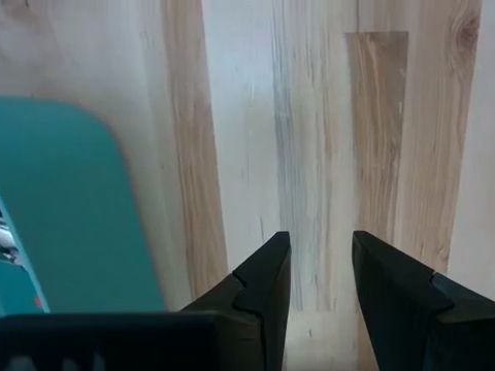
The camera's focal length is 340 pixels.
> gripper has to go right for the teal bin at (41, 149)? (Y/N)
N.
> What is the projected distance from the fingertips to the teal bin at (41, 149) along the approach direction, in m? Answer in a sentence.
Along where the gripper points, the separation between its tips and the teal bin at (41, 149) is 0.057 m.
